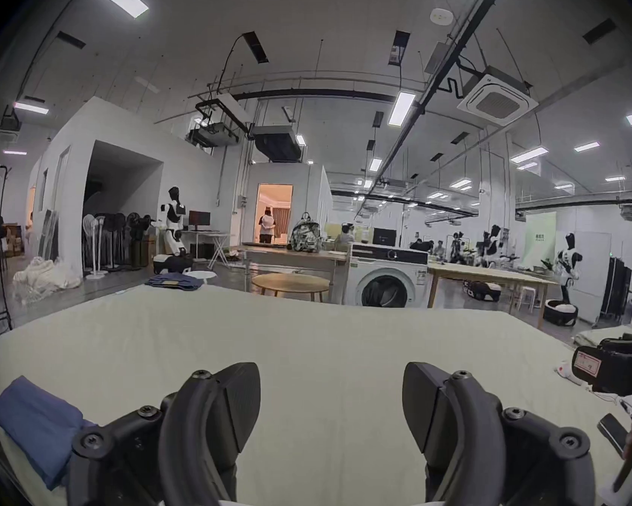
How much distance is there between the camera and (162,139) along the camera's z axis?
3682mm

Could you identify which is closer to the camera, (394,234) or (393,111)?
(393,111)

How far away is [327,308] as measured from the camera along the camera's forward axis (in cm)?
93.7

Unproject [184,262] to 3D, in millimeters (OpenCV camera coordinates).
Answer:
(-2269, 129, 3279)

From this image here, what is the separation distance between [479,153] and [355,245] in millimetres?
7471

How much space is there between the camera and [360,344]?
1.998ft

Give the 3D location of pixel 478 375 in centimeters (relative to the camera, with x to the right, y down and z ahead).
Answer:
(43.2, 32.1, 39.7)

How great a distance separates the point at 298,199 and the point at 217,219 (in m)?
2.486

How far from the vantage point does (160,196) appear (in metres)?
3.936

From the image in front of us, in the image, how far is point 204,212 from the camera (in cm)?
519.2

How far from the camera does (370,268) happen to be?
1.488 metres

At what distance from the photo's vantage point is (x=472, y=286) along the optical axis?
3.577 meters

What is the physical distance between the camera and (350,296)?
1533mm

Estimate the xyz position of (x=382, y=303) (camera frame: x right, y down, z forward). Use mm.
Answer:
(529, 400, 1622)

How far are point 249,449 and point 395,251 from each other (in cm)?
144.6

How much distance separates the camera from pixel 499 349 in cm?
51.4

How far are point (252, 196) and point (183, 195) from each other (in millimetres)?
2301

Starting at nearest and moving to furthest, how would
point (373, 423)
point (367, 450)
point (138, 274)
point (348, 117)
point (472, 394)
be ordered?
1. point (472, 394)
2. point (367, 450)
3. point (373, 423)
4. point (138, 274)
5. point (348, 117)

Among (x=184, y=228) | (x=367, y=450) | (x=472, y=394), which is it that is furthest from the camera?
(x=184, y=228)

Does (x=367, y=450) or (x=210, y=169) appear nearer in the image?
(x=367, y=450)

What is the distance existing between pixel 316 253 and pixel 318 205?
16.420ft

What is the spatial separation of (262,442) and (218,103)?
5.276m
